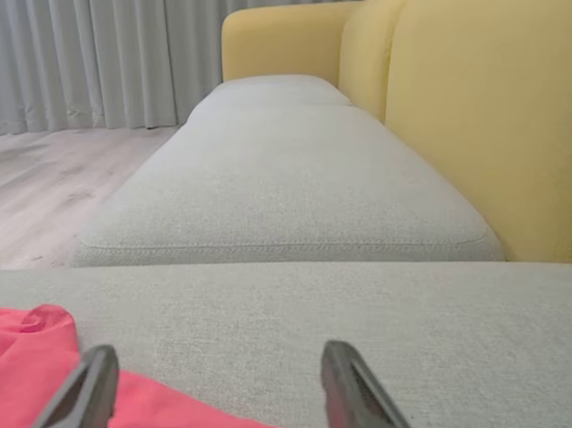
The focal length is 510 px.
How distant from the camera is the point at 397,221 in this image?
655 millimetres

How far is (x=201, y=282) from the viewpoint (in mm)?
414

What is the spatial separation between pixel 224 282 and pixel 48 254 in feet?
4.11

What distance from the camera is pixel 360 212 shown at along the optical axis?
66.9 cm

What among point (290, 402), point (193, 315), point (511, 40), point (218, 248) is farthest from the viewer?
point (511, 40)

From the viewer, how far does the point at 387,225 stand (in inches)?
25.48

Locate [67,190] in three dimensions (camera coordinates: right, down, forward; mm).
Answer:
(-950, -113, 2196)

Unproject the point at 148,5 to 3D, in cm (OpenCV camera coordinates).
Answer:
(-91.0, -135.4, 358.1)

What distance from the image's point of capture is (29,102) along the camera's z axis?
370.1 centimetres

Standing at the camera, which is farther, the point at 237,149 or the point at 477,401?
the point at 237,149

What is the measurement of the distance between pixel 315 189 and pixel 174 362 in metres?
0.47

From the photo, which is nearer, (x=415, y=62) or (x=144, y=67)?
(x=415, y=62)

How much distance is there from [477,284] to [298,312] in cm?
15.6

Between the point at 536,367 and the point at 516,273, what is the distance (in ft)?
0.54

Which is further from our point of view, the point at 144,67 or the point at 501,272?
the point at 144,67

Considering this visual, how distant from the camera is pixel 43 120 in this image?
3752mm

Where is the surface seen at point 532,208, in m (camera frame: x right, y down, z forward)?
(0.288, -0.002, 0.659)

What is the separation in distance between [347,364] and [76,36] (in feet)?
13.07

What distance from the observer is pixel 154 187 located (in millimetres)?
769

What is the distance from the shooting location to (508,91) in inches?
30.14

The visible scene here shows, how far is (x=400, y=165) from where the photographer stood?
2.903 feet

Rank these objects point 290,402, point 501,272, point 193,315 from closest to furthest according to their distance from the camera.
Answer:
point 290,402
point 193,315
point 501,272

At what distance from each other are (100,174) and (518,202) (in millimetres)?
2120
